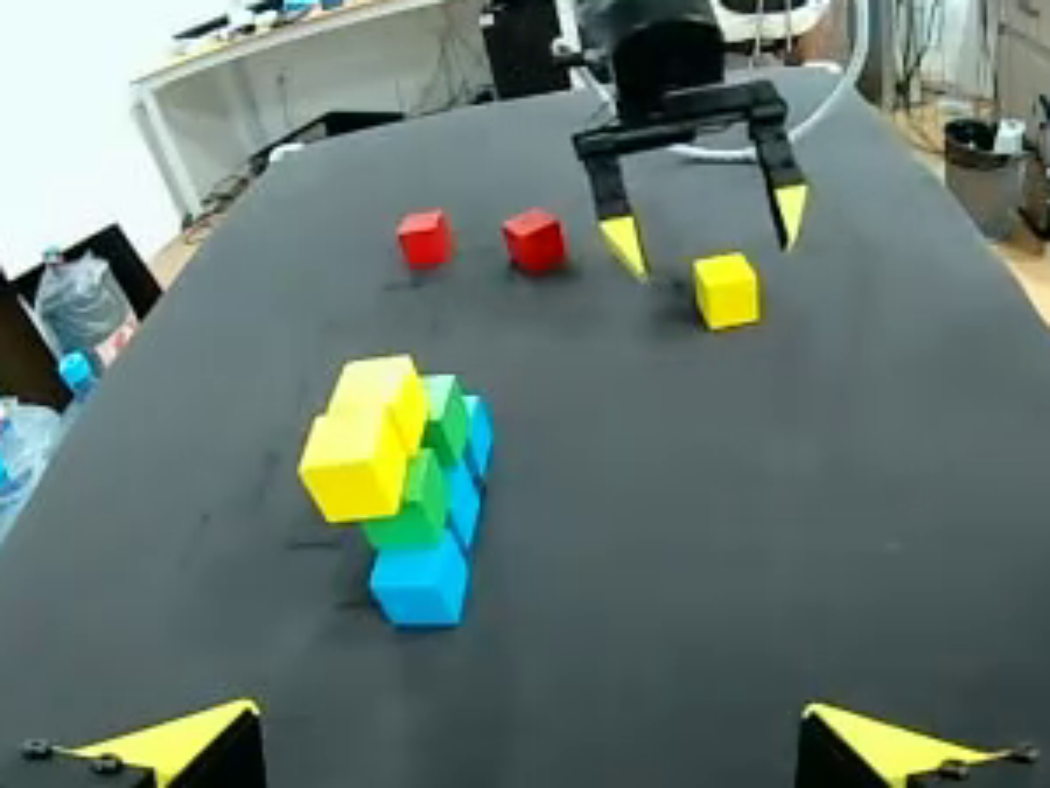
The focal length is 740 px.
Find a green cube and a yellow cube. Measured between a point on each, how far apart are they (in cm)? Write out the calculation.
Green cube: at (418, 520), depth ≈ 29.0 cm
Yellow cube: at (348, 464), depth ≈ 26.2 cm
Difference across the image ≈ 3.1 cm
Depth difference = 29.0 - 26.2 = 2.8 cm
Distance = √(difference across the image² + depth difference²) = √(3.1² + 2.8²) = 4.2 cm
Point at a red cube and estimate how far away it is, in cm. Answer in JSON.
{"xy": [428, 239], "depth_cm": 52.4}
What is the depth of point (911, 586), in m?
0.271
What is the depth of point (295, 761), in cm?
27.3
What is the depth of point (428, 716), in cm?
27.9
